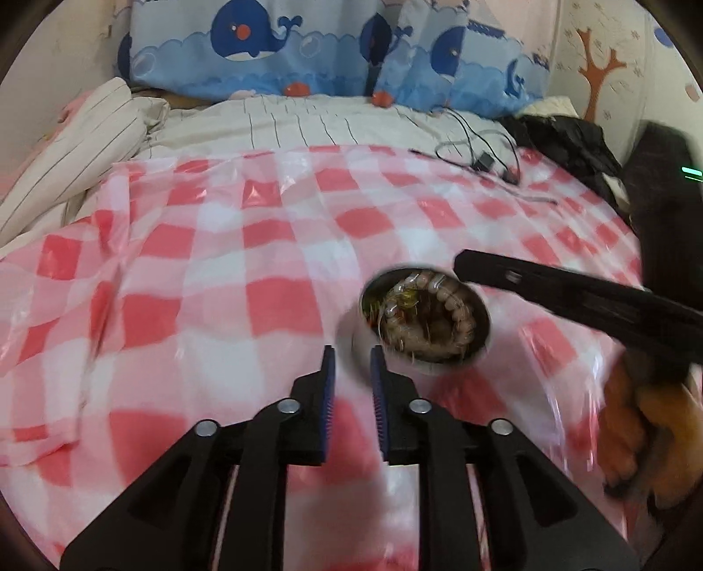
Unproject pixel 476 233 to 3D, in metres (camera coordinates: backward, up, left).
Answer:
(-0.329, 0.070, -0.169)

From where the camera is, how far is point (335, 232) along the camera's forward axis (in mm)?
295

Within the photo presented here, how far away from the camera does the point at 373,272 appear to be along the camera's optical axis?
0.257 m

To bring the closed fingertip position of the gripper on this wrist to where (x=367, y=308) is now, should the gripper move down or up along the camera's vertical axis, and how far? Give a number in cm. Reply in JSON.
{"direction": "up", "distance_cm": 2.0}

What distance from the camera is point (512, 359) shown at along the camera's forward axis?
0.191m

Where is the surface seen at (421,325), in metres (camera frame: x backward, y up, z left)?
(-0.198, -0.029, -0.054)

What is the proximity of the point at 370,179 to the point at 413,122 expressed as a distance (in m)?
0.423

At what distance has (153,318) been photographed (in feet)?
0.529

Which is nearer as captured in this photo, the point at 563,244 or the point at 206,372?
the point at 206,372

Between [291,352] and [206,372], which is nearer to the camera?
[206,372]

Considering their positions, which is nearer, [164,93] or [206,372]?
[206,372]

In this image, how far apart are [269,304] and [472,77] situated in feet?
3.467

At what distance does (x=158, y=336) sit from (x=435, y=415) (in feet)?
0.583

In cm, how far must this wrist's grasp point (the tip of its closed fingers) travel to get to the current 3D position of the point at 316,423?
5.6

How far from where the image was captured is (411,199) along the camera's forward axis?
352 mm

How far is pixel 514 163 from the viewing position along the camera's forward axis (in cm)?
60.5

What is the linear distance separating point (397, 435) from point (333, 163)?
0.406 meters

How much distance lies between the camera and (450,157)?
569 millimetres

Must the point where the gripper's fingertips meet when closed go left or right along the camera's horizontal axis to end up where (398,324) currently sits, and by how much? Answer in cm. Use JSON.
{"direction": "right", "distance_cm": 3.5}

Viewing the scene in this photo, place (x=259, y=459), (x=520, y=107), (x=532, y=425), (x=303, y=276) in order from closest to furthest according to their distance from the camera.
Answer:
(x=259, y=459) → (x=532, y=425) → (x=303, y=276) → (x=520, y=107)

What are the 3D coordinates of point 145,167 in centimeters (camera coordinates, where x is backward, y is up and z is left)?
(-29.9, 18.3, 31.5)

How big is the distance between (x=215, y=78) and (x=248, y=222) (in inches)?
24.35

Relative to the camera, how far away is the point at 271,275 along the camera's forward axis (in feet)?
0.717

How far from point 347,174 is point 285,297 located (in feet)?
0.860

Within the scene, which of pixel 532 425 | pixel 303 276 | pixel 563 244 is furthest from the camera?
pixel 563 244

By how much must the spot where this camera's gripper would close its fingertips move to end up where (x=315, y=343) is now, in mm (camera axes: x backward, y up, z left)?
(-58, -6, 24)

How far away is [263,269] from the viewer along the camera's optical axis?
223 mm
